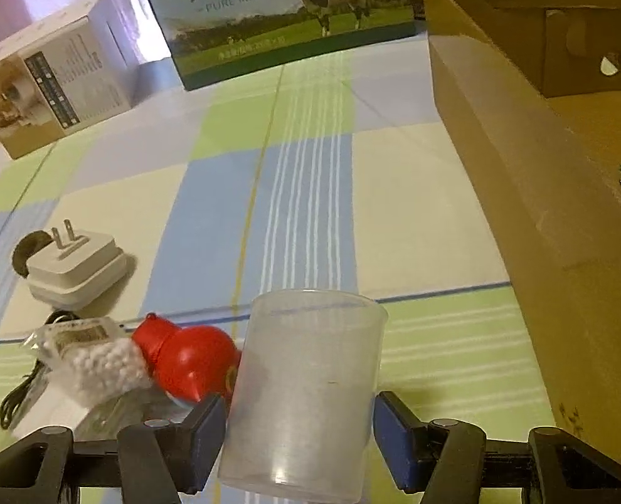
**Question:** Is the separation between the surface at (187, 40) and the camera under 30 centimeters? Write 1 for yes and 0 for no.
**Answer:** 0

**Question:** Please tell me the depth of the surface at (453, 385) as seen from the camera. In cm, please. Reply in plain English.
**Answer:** Close to 22.7 centimeters.

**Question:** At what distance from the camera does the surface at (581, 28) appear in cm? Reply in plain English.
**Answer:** I'd say 31.9 centimeters.

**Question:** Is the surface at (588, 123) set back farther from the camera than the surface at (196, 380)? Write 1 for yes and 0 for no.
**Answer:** 1

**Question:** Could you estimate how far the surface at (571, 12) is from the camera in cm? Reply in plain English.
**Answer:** Its depth is about 30.8 centimeters.

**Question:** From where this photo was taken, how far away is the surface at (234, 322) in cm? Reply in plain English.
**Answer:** 28.4 centimeters or so.

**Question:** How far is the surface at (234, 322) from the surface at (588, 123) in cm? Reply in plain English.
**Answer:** Around 32.7 centimeters.

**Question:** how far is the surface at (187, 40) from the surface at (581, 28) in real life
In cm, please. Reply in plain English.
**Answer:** The distance is about 39.0 centimeters.

